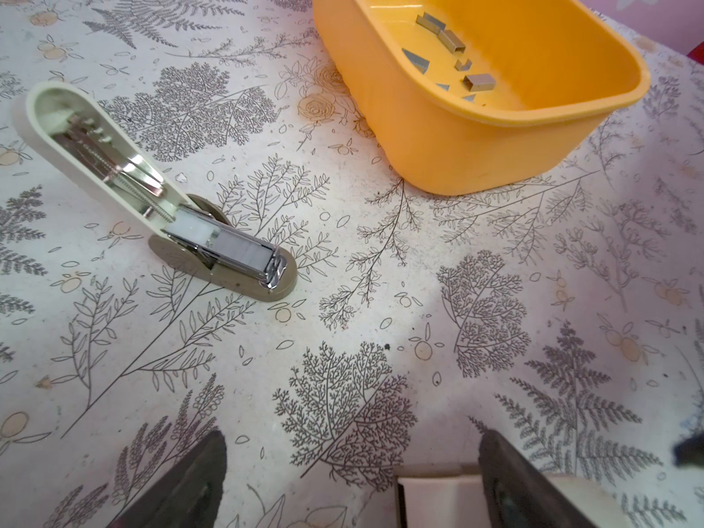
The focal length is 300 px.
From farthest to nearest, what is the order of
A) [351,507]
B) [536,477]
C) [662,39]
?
[662,39]
[351,507]
[536,477]

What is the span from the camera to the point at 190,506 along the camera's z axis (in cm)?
7.1

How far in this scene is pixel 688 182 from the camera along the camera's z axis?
245mm

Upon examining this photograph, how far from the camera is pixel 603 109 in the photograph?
156 millimetres

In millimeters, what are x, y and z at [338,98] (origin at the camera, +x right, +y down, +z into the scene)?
(-10, -118, 233)

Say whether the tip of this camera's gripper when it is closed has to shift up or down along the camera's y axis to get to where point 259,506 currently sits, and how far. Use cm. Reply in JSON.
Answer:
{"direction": "down", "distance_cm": 3.3}

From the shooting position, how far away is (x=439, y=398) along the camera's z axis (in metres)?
0.14

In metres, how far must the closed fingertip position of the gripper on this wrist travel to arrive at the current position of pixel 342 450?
0.04

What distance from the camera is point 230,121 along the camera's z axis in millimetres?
206

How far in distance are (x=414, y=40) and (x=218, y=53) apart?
0.17 m

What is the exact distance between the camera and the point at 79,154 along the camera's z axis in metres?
0.11

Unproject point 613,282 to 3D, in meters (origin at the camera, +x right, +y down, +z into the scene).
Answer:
(0.167, 0.011, 0.185)

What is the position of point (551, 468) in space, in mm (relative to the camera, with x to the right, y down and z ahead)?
(91, 87, 130)

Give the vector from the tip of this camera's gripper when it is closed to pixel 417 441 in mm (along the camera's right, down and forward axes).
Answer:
(29, 19, 36)

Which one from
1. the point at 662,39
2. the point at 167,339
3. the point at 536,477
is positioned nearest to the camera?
the point at 536,477

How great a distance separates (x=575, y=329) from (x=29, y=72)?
37.6cm

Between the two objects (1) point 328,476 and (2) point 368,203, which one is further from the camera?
(2) point 368,203

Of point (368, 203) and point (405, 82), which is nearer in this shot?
point (405, 82)

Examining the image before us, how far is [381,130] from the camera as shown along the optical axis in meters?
0.19

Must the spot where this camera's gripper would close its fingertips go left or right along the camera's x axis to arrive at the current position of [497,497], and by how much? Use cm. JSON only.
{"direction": "right", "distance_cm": 4.0}

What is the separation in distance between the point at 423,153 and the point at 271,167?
0.09 meters

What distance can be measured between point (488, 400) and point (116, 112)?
0.27m

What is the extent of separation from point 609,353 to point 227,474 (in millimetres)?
201

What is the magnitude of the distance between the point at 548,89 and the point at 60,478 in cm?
35.2

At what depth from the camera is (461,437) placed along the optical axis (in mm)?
131

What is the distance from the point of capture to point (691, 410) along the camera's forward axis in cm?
15.2

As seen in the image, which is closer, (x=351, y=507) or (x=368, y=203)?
(x=351, y=507)
